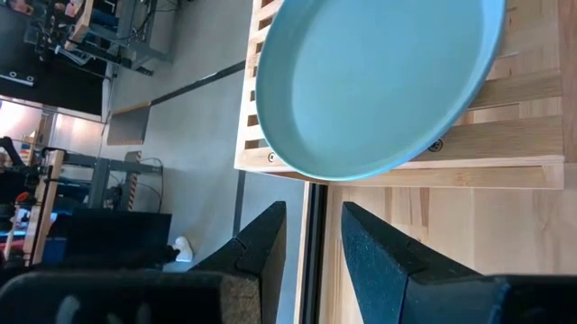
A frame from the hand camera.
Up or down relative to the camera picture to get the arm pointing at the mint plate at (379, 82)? up
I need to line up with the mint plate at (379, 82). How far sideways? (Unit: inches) right: 1.9 inches
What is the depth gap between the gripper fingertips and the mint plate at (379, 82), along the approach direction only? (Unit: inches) ~4.2 inches
